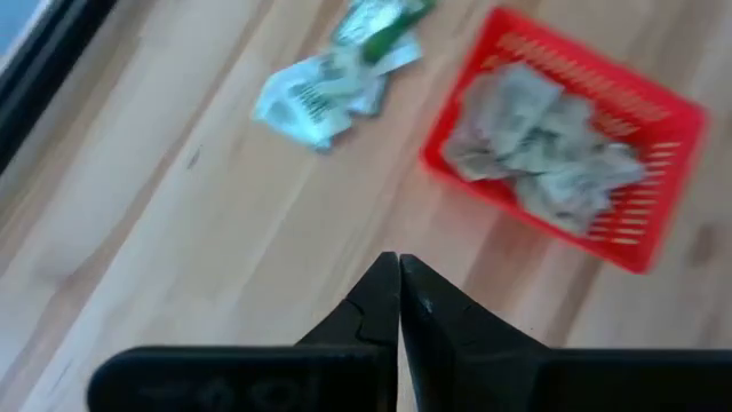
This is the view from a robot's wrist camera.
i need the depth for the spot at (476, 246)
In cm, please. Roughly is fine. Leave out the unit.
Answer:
27
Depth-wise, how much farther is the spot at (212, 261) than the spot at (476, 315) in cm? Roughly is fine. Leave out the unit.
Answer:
19
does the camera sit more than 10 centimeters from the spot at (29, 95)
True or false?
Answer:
True
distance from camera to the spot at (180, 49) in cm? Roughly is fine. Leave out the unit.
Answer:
27
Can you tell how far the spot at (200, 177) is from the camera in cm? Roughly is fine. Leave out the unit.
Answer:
26
